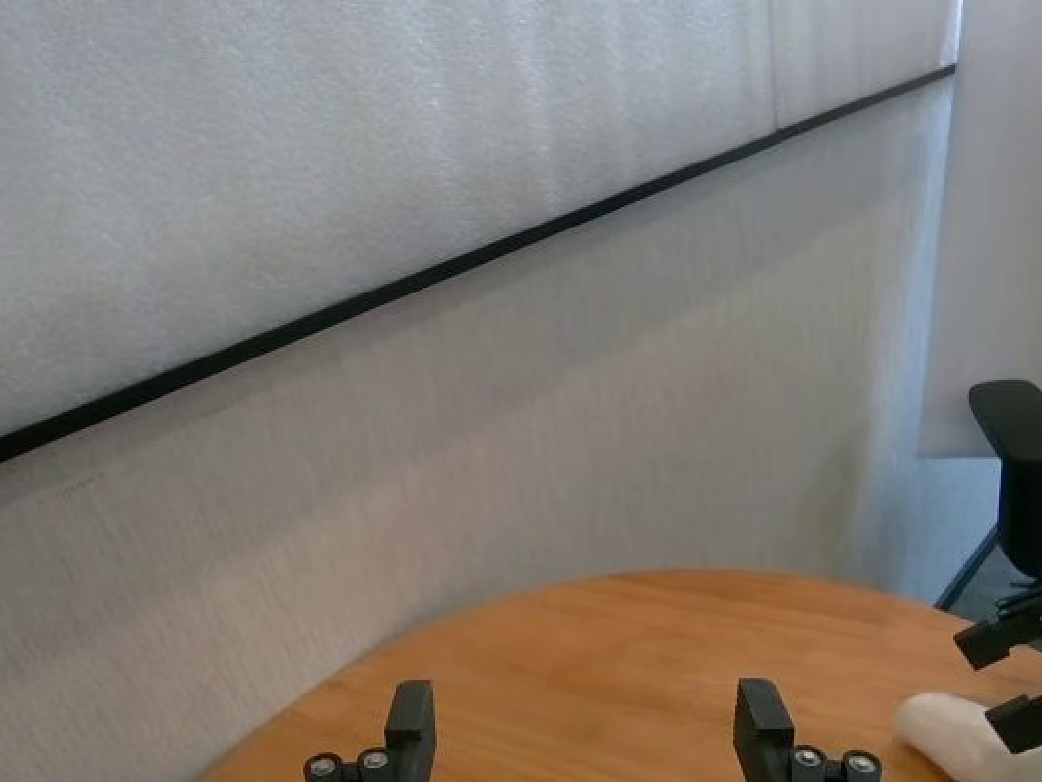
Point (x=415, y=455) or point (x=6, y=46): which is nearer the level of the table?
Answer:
point (x=415, y=455)
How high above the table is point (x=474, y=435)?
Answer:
11.0 cm
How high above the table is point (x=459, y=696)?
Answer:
0.0 cm
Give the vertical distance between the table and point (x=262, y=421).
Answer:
19.3 cm
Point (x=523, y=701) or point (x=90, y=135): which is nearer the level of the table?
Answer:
point (x=523, y=701)
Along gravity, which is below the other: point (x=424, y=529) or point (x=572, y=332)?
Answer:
point (x=424, y=529)
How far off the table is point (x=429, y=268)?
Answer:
24.7 cm
